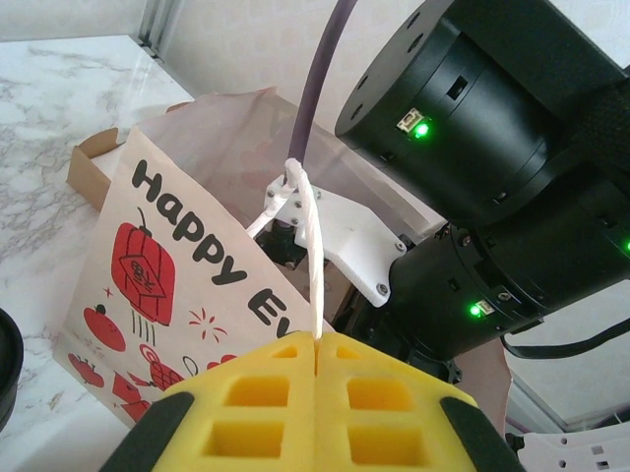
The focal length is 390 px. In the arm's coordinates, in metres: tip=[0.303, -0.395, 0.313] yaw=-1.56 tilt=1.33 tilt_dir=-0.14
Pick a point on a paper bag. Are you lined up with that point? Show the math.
Paper bag: at (167, 285)
Where the gripper would land if lowered vertically: below the picture
Error right in the picture ≈ -0.029 m
Error up in the picture ≈ 0.068 m
Picture right, in the arm's axes = (cos(yaw), sin(yaw)) = (cos(-1.56), sin(-1.56)) = (0.011, -1.000)
Picture up, in the arm's axes = (-sin(yaw), cos(yaw)) = (1.000, 0.011)
Move = error right × picture right + error up × picture up = -0.029 × (0.011, -1.000) + 0.068 × (1.000, 0.011) = (0.068, 0.030) m
Target = tip + move = (0.303, -0.395) + (0.068, 0.030) = (0.371, -0.365) m
Length of the move = √(0.068² + 0.030²) = 0.074 m
Lined up (within 0.02 m)? 0.074 ≥ 0.02, so no
